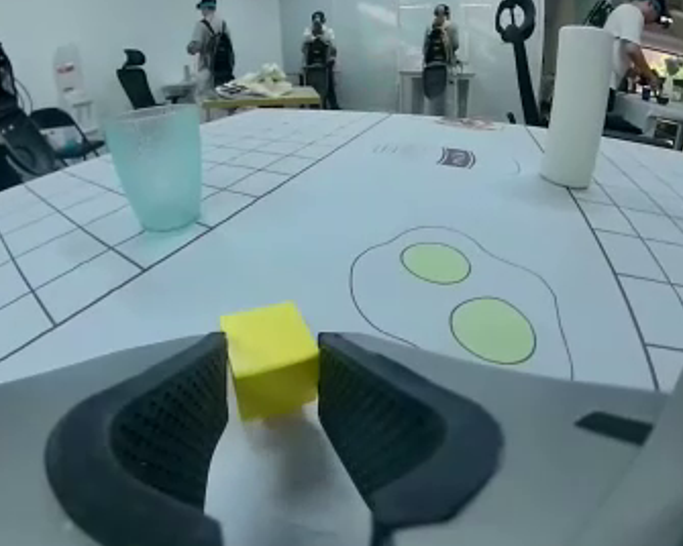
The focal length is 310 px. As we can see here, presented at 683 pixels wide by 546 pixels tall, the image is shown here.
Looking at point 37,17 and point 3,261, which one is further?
point 37,17

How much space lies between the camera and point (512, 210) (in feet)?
0.92

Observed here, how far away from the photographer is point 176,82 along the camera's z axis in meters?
2.96

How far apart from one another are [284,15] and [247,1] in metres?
0.84

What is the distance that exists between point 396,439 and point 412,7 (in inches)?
213.95

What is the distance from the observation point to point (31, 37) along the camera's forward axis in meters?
1.30

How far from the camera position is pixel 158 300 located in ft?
0.56

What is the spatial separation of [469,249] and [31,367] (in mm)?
284

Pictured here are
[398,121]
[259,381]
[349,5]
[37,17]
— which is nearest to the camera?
[259,381]

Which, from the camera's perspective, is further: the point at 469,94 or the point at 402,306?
the point at 469,94

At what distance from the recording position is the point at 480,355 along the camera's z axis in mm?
158

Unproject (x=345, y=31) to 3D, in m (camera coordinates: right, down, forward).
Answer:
(0.249, -3.904, 4.092)

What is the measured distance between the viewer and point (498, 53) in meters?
3.66

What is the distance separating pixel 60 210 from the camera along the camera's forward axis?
24.5cm

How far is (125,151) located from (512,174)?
41.4cm

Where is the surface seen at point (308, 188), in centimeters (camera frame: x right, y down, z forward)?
(-3.3, -8.7, 31.3)

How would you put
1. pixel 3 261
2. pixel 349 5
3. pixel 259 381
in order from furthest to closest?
pixel 349 5 → pixel 3 261 → pixel 259 381

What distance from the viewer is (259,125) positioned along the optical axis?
1.906 ft

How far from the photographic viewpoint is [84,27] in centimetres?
169.5

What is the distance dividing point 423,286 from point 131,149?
0.730ft

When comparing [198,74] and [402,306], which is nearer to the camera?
[402,306]

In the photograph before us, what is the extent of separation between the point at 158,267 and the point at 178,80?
4114mm

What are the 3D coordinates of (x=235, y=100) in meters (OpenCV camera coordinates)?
(-0.508, -0.842, 1.289)
